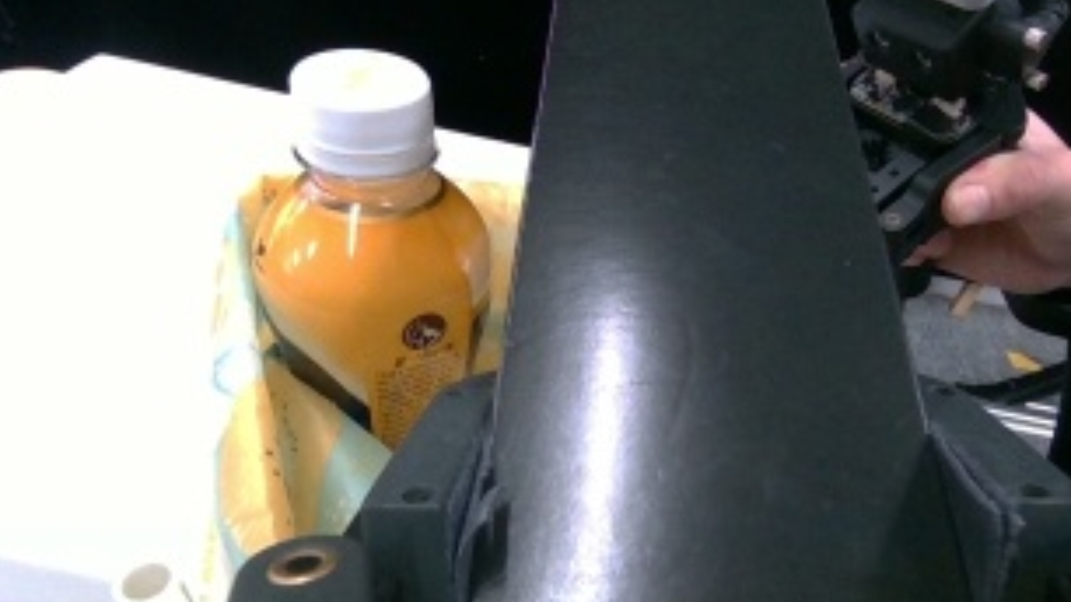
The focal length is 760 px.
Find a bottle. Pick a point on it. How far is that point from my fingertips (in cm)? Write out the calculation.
Where the fingertips would meet: at (684, 428), depth ≈ 11.4 cm
Bottle: at (369, 236), depth ≈ 17.7 cm
Ahead = object depth − fingertip depth = 17.7 − 11.4 = 6.3 cm
Right of the fingertips ≈ -6.8 cm
Down from the fingertips ≈ -4.1 cm
Total distance = √(ahead² + right² + down²) = √(6.3² + (-6.8)² + (-4.1)²) = 10.1 cm
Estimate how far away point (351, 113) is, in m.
0.164
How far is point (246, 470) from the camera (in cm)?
15.4
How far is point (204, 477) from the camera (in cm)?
28.2
